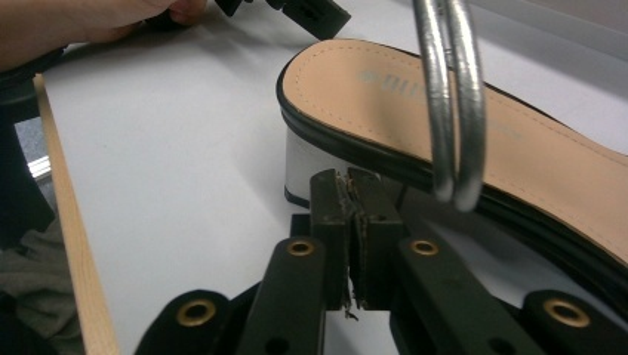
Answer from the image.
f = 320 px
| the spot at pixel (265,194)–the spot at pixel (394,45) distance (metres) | 0.137 |
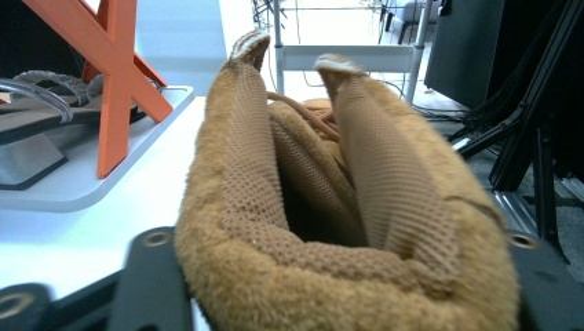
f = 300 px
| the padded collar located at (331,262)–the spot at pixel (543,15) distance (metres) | 1.436 |
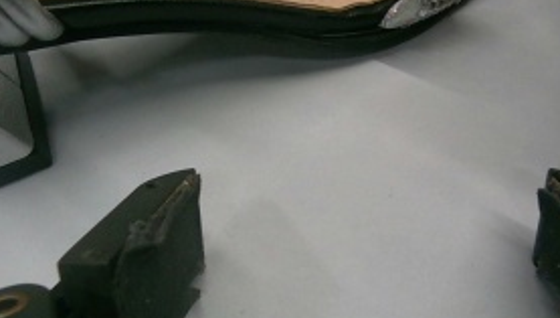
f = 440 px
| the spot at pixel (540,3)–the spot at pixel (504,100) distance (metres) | 0.051 |
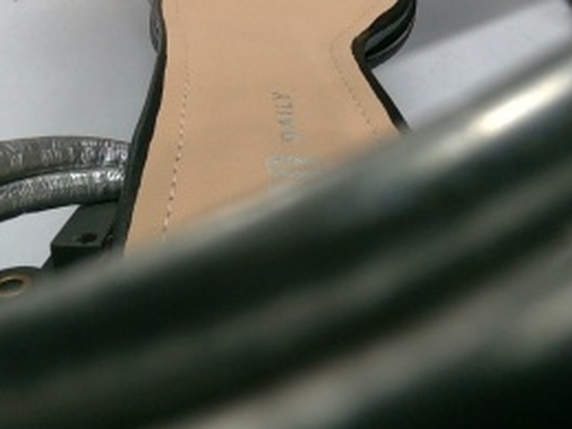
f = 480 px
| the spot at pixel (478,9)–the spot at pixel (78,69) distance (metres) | 0.200 |
